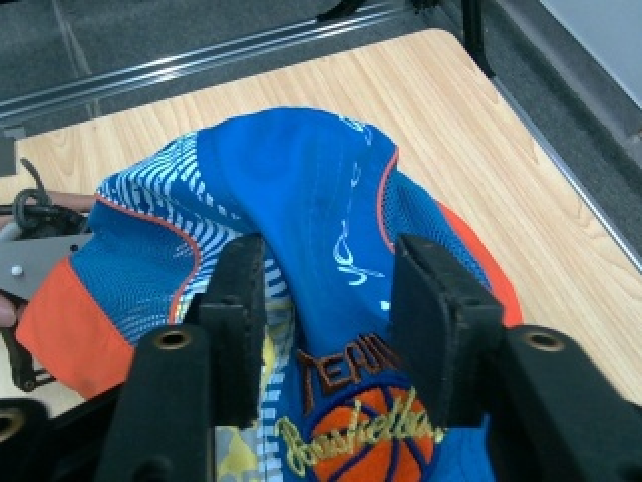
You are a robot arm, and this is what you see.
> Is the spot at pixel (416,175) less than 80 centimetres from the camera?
Yep
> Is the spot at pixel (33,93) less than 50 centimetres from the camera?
Nope
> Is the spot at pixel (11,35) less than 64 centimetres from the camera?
Nope
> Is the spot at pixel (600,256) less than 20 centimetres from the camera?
Nope
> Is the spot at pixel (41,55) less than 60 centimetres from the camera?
Nope
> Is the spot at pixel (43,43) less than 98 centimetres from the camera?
Nope
